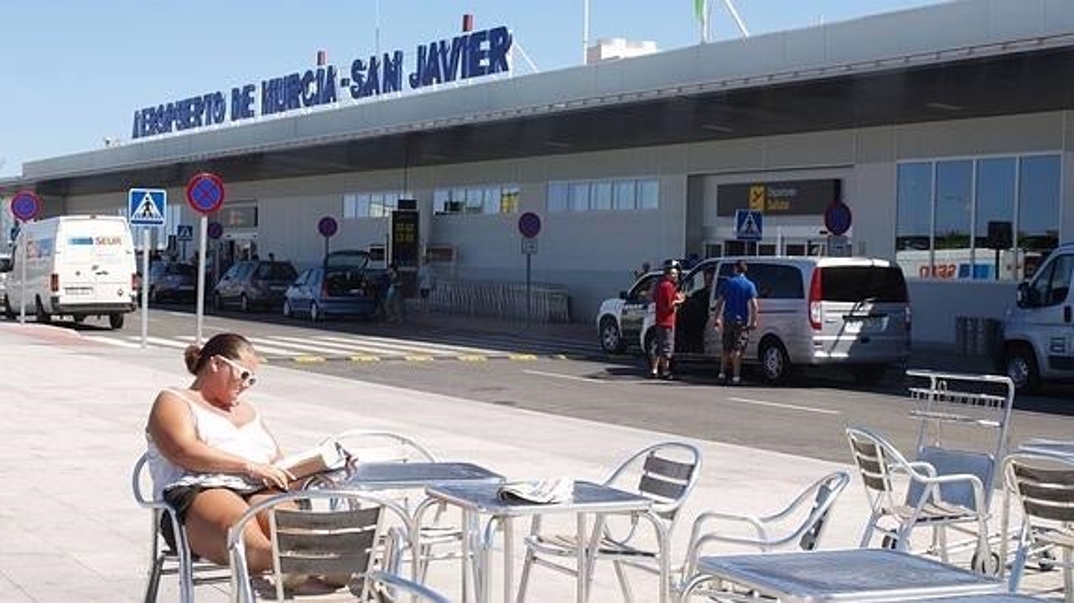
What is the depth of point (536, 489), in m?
5.529
